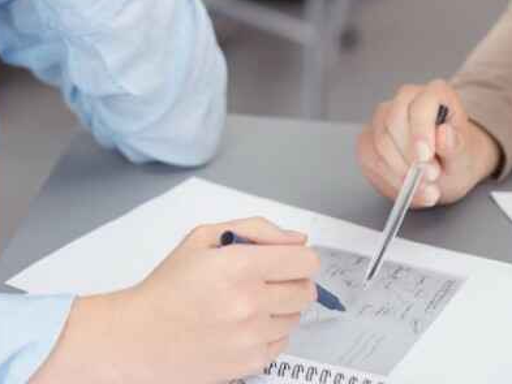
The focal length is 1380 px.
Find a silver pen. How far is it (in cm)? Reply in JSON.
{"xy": [400, 208], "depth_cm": 89.1}
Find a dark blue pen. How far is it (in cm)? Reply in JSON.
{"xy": [321, 290], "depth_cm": 81.9}
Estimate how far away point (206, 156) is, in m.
1.022
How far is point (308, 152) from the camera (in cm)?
104.0
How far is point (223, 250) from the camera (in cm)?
75.8
